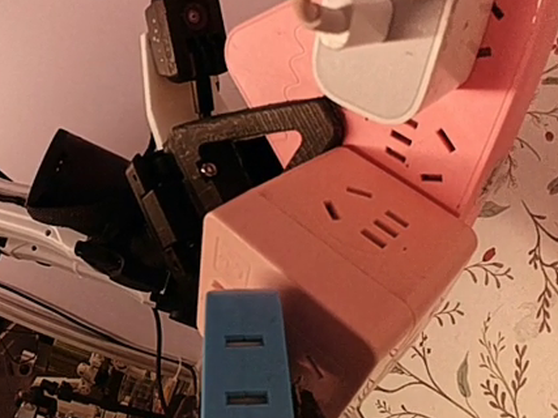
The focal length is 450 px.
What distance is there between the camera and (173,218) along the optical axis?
0.636 ft

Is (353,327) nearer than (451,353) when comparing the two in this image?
Yes

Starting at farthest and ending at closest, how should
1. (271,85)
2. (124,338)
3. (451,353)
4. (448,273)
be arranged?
(124,338)
(451,353)
(271,85)
(448,273)

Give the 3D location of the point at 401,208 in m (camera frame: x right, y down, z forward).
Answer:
(0.036, 0.000, 0.127)

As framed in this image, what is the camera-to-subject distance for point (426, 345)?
0.287 meters

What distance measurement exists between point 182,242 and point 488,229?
19.8 cm

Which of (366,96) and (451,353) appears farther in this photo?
(451,353)

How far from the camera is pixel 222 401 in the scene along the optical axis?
0.074 m

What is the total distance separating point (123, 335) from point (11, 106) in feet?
1.447

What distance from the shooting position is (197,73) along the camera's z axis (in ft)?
0.702

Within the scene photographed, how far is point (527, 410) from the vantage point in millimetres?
193

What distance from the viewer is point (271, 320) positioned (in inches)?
3.54

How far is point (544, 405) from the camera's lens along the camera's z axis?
7.25 inches

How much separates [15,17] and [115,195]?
0.535 meters

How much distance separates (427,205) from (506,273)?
0.154 meters

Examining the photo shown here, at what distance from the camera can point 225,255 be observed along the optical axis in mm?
114

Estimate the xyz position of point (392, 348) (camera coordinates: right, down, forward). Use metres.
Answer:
(0.026, 0.031, 0.095)

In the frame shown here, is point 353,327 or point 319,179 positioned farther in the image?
point 319,179

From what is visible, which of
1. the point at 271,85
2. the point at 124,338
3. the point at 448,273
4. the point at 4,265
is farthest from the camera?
the point at 124,338

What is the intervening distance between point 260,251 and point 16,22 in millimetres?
688

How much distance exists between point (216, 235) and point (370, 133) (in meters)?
0.062

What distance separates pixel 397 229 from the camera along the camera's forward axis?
12.0cm

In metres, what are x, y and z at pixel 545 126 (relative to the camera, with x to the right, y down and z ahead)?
(0.173, -0.051, 0.249)
